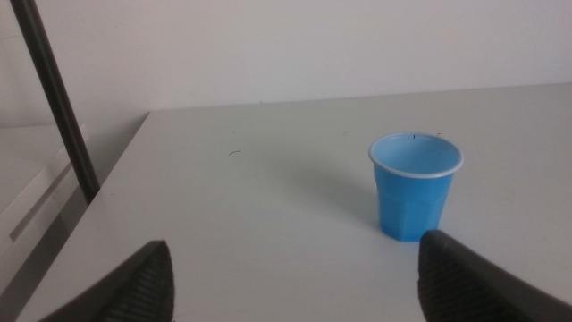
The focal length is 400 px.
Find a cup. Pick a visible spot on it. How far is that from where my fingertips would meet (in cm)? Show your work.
Where the fingertips would meet: at (299, 266), depth ≈ 11.9 cm
Cup: at (416, 185), depth ≈ 31.9 cm
Forward = object depth - fingertip depth = 31.9 - 11.9 = 20.0 cm
Right of the fingertips ≈ 9.8 cm
Down from the fingertips ≈ -1.2 cm
Straight-line distance = sqrt(forward^2 + right^2 + down^2) = sqrt(20.0^2 + 9.8^2 + (-1.2)^2) = 22.3 cm
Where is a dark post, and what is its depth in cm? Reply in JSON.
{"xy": [55, 98], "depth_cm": 42.5}
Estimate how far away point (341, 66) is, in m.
0.63
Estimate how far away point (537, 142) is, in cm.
50.5
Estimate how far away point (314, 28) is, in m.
0.60
